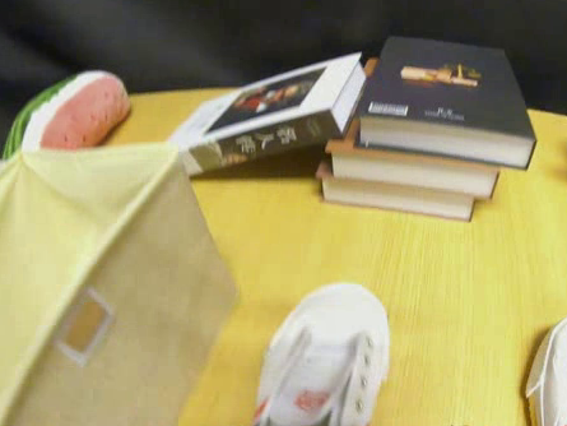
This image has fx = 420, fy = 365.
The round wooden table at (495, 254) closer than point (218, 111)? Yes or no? yes
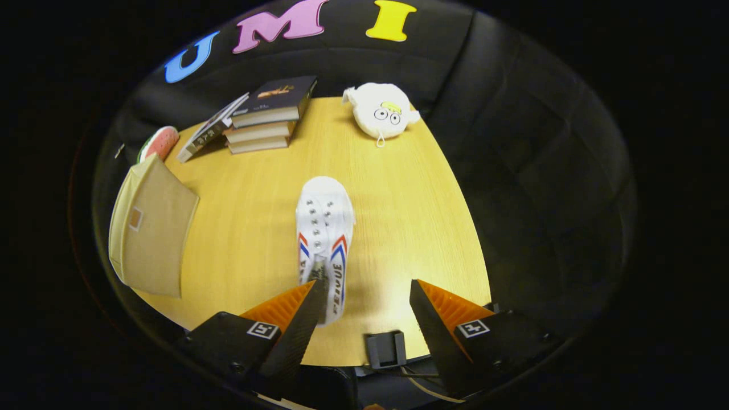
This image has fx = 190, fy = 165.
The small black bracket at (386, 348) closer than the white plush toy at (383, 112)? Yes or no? yes
